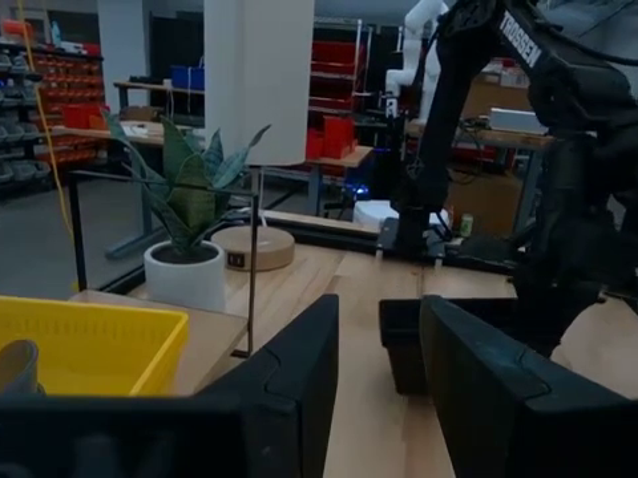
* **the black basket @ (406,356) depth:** 41 cm
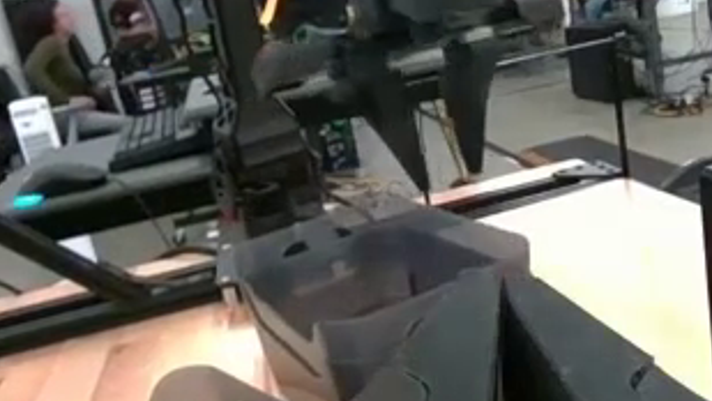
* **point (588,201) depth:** 70 cm
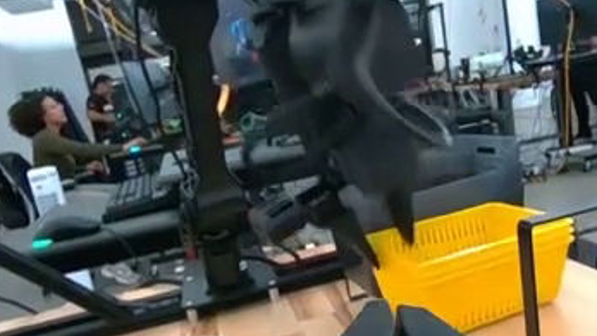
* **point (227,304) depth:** 72 cm
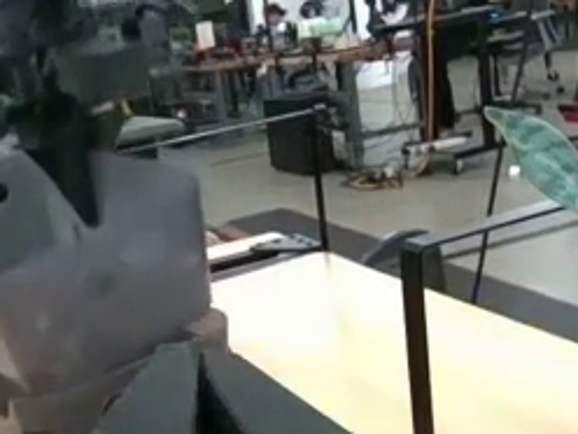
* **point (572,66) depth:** 410 cm
